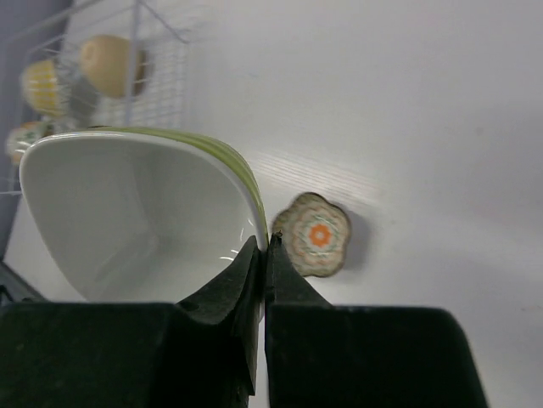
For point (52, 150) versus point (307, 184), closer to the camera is point (52, 150).
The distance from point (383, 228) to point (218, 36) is 0.402m.
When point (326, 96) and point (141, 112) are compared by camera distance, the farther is point (141, 112).
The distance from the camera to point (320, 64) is 0.447m.
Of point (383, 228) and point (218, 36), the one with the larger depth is point (218, 36).
